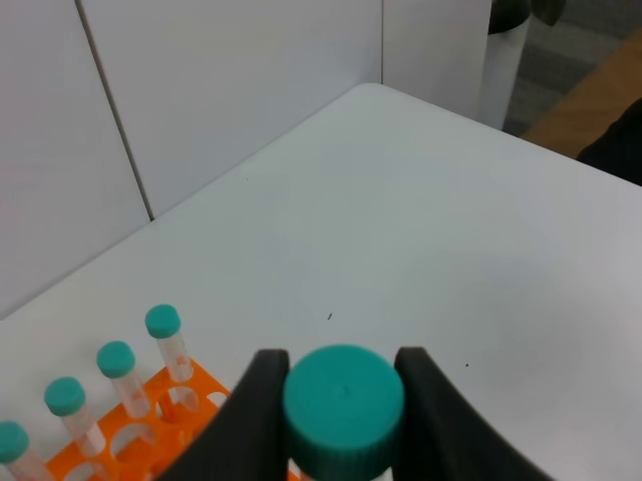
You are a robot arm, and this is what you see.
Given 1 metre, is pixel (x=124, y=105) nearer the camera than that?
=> yep
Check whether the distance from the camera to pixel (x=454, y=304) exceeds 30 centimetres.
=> yep
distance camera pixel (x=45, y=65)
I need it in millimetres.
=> Close to 487 millimetres.
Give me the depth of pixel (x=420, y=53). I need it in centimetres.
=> Around 94.8 centimetres.
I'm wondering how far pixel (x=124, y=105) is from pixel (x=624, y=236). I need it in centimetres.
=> It comes to 50.8 centimetres.
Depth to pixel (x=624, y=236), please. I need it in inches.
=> Looks like 24.7 inches.
